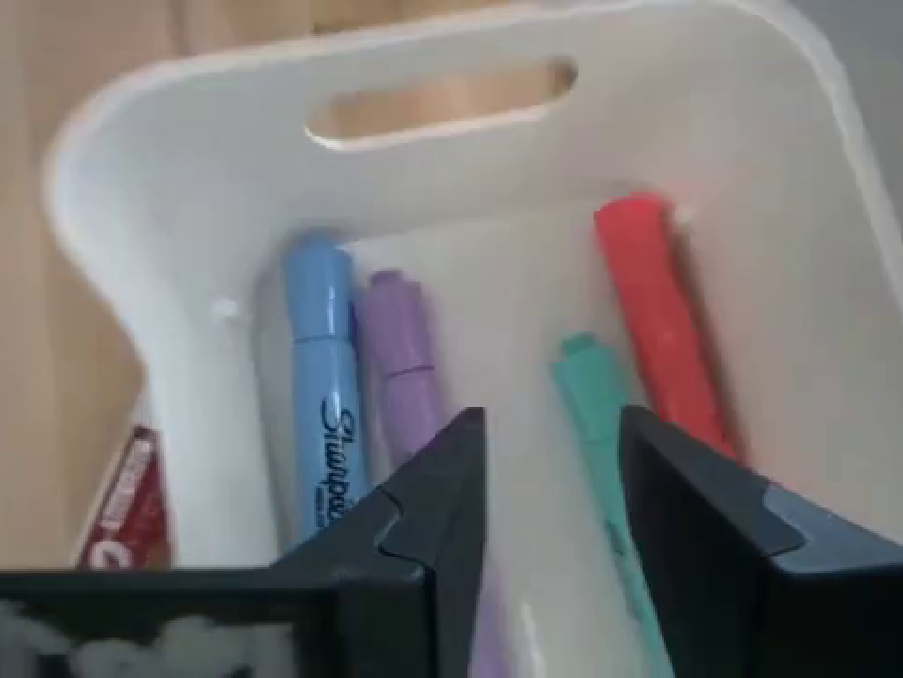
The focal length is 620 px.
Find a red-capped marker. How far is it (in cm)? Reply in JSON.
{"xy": [633, 217], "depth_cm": 16.5}
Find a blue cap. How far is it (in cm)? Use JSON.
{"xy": [315, 260], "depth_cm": 15.6}
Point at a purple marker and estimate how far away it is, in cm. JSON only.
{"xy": [394, 328], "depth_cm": 15.8}
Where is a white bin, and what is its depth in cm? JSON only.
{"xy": [708, 115], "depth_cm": 13.9}
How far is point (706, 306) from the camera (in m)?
0.16
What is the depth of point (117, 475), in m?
0.15
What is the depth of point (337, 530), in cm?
6.5
